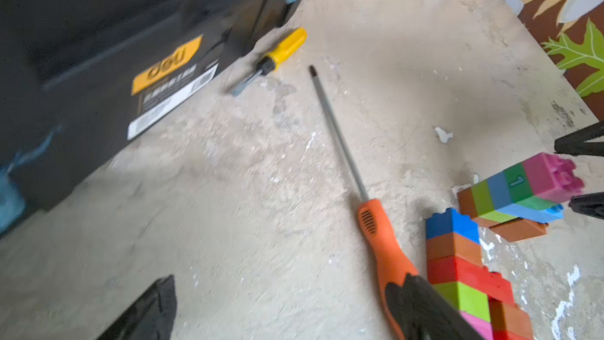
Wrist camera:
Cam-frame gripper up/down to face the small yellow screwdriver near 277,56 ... up
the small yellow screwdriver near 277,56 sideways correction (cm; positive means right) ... -1.5
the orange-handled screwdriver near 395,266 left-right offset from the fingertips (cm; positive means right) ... 7.8
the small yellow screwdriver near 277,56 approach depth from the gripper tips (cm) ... 22.4
